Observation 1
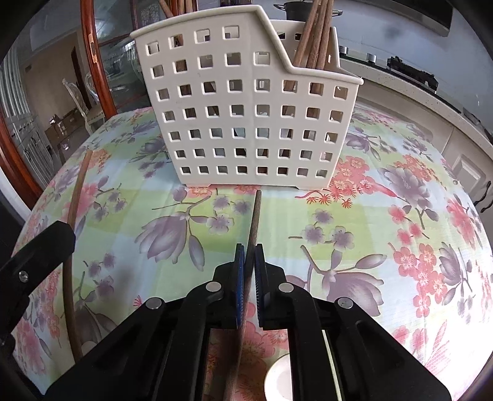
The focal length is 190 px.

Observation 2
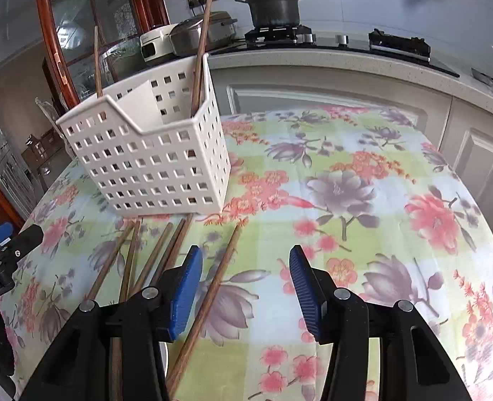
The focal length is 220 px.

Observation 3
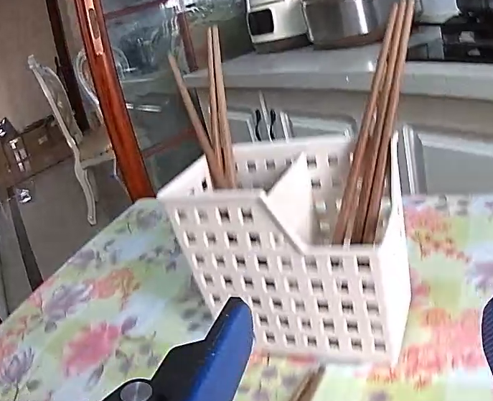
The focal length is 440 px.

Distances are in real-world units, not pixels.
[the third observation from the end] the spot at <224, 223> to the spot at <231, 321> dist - 9.3 centimetres
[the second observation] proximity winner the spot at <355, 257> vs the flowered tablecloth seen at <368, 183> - the spot at <355, 257>
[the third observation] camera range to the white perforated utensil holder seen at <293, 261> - 27.2 centimetres
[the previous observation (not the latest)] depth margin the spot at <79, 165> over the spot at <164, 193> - 20.8 centimetres
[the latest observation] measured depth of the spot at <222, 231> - 28.6 centimetres
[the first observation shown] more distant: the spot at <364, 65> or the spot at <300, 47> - the spot at <364, 65>
